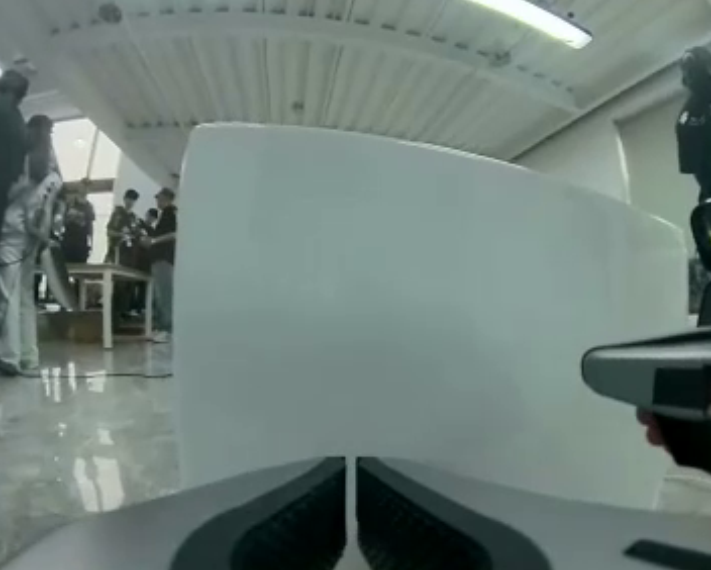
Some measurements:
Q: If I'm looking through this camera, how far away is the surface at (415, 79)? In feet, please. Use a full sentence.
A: From where the picture was taken, the surface at (415, 79) is about 9.9 feet away.
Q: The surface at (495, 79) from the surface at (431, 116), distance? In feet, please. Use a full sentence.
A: The surface at (431, 116) lies at a distance from the surface at (495, 79) of about 3.8 feet.
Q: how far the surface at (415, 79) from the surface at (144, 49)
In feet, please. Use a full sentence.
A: The vector from the surface at (415, 79) to the surface at (144, 49) has a length of 9.4 feet.
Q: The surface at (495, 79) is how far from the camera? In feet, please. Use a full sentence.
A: The z-distance from the camera to the surface at (495, 79) is 8.6 feet.
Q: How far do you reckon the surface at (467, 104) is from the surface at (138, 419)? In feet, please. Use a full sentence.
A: The estimated distance from the surface at (138, 419) to the surface at (467, 104) is 14.0 feet.
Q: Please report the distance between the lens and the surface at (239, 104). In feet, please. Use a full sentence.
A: From where the picture was taken, the surface at (239, 104) is about 11.2 feet away.
